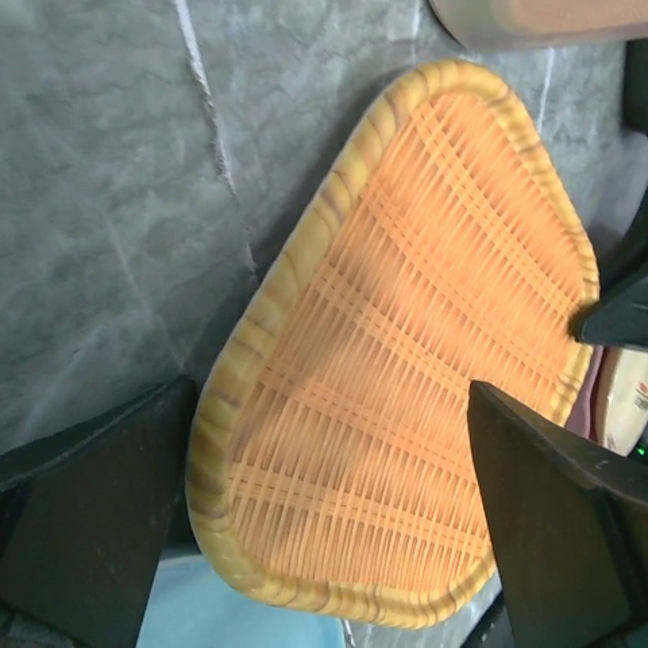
Q1. Could you tell me how far to the left or right the woven tray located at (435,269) is from the fingers in cm?
A1. For the woven tray: 3.7 cm to the right.

Q2. The woven tray — how far ahead of the fingertips along the approach axis in cm?
A2. 6.1 cm from the fingertips.

